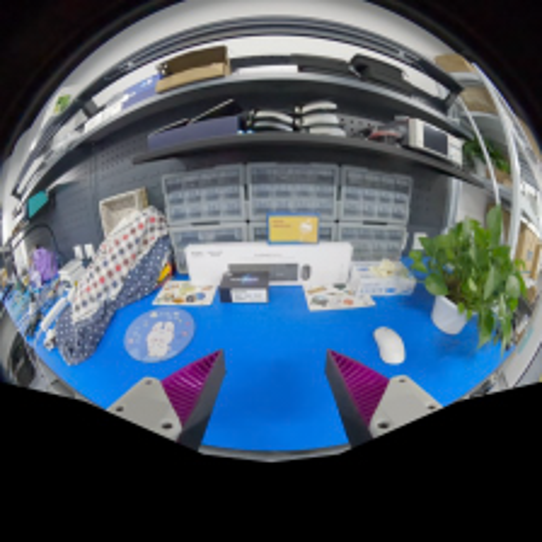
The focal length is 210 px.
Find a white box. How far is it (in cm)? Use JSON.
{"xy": [323, 262], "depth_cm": 64.8}
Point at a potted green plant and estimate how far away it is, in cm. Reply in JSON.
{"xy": [451, 274], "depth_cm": 47.5}
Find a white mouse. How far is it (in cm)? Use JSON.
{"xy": [390, 344], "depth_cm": 39.2}
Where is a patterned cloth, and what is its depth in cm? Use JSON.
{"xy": [124, 248], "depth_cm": 57.5}
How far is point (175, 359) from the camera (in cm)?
41.8
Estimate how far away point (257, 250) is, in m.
0.634
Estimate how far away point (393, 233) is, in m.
0.665
